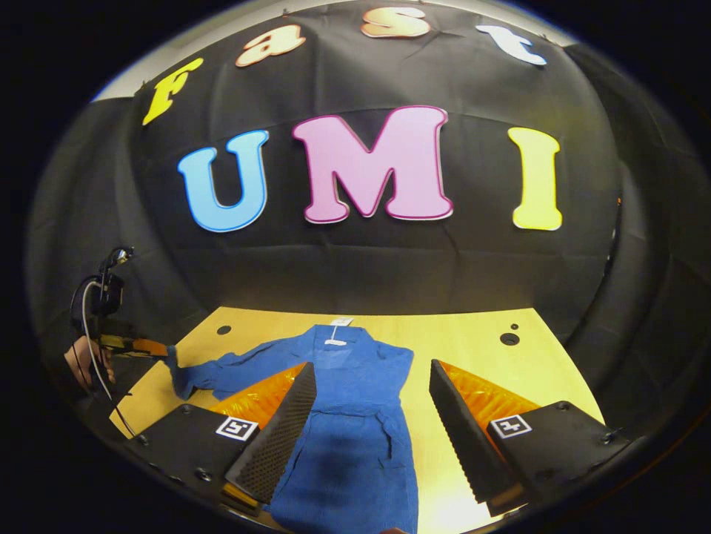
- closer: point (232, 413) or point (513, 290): point (232, 413)
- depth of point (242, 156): 21.0 inches
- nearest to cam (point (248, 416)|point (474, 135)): point (248, 416)
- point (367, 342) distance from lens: 22.3 inches
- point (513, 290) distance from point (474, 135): 19.5 inches
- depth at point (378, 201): 21.1 inches
